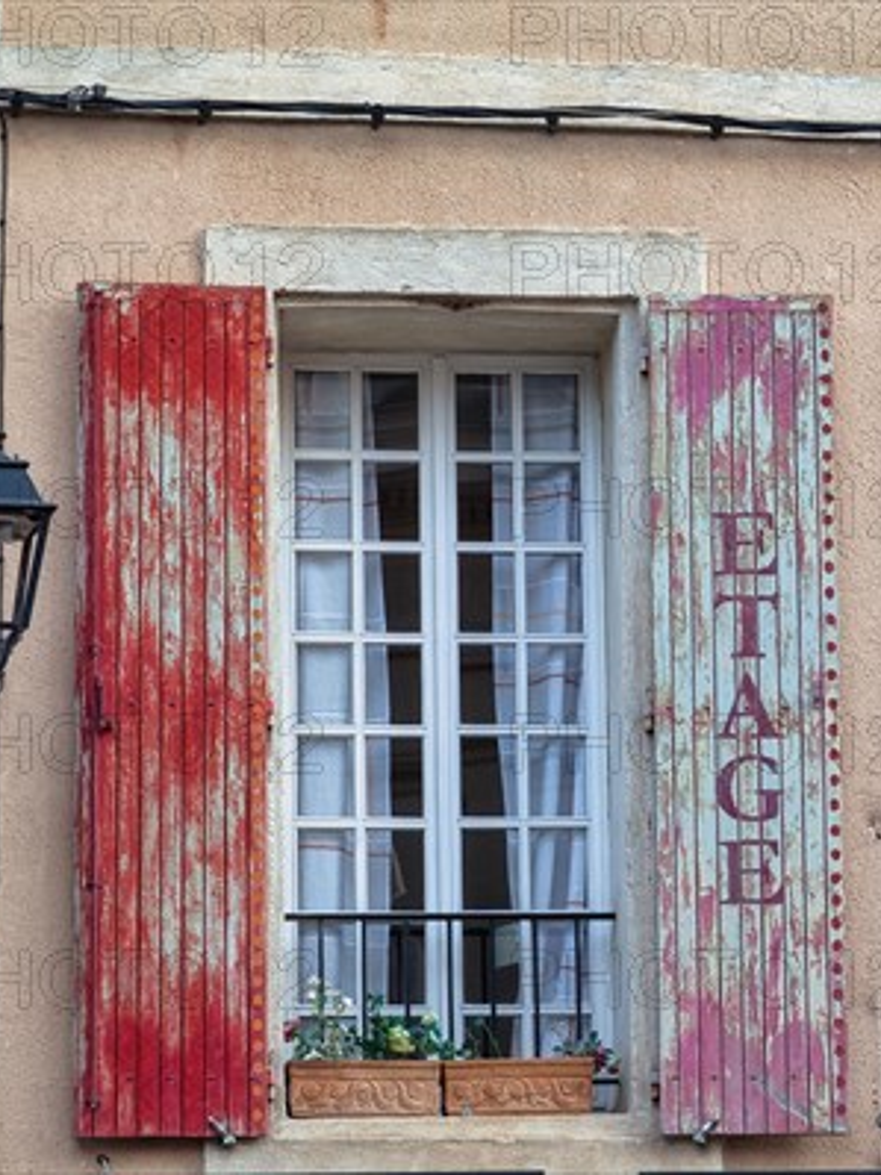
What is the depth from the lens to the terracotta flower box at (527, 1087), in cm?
1300.8
